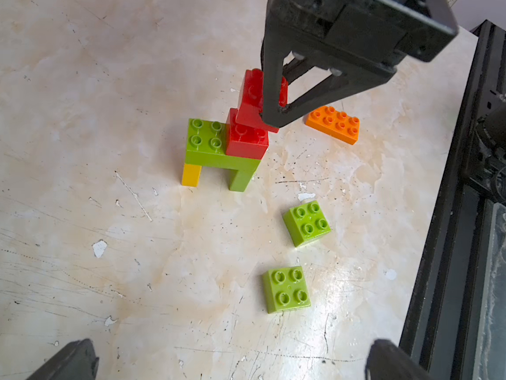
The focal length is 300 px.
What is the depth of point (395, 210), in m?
0.33
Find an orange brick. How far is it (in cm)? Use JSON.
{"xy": [326, 119], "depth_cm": 34.8}
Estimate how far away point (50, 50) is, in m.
0.33
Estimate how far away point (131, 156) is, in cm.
29.0
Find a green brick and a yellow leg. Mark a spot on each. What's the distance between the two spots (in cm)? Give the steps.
Green brick: pixel (285, 286), depth: about 24.6 cm
Yellow leg: pixel (191, 169), depth: about 26.7 cm
Difference across the image: about 12.3 cm
Depth difference = 26.7 - 24.6 = 2.1 cm
Distance = sqrt(difference across the image^2 + depth difference^2) = sqrt(12.3^2 + 2.1^2) = 12.5 cm
